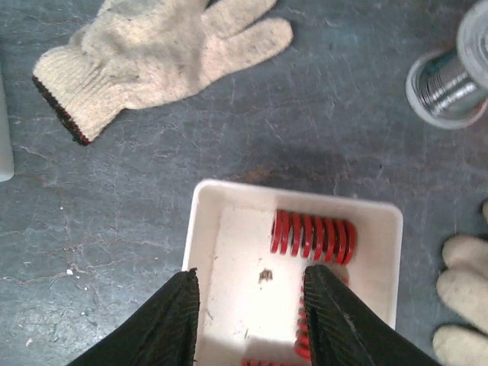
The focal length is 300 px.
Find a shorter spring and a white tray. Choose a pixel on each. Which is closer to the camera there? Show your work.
Shorter spring: pixel (328, 236), depth: about 18.6 cm
White tray: pixel (248, 318), depth: about 20.8 cm
Depths: 18.6 < 20.8
Answer: shorter spring
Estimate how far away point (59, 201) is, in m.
0.222
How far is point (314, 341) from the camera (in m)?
0.083
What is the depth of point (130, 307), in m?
0.213
